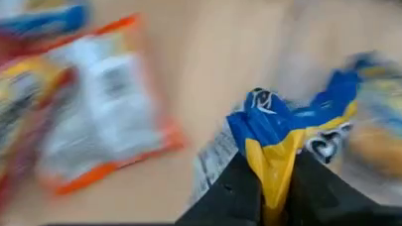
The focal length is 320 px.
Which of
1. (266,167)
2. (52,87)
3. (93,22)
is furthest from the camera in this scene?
(93,22)

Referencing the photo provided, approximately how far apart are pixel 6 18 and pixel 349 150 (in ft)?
1.08

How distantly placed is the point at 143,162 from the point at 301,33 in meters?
0.22

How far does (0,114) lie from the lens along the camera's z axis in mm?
239

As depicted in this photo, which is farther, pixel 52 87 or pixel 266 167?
pixel 52 87

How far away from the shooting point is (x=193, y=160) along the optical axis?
11.79 inches

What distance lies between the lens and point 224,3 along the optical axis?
1.147 ft

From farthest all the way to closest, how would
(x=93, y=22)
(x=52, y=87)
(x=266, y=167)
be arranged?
(x=93, y=22)
(x=52, y=87)
(x=266, y=167)

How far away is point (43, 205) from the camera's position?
0.27 metres

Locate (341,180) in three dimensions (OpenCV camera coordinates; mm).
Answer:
(33, 16, 73)

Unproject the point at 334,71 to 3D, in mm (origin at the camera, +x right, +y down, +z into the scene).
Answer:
(149, -46, 345)

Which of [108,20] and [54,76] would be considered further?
[108,20]

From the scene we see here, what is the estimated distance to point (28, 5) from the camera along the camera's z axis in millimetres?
283

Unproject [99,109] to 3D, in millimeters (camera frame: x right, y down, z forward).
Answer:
(-79, -3, 262)

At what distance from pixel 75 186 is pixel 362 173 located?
267 mm

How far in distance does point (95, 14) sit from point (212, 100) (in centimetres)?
14.3

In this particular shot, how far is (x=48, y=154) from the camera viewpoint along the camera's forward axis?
25.9 cm

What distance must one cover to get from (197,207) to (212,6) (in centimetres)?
31.3

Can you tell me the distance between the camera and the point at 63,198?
0.28 metres

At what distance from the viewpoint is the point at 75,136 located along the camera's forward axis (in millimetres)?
260

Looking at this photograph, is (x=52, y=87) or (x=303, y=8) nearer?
(x=52, y=87)

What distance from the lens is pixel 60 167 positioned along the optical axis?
261mm

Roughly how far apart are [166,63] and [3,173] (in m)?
0.16
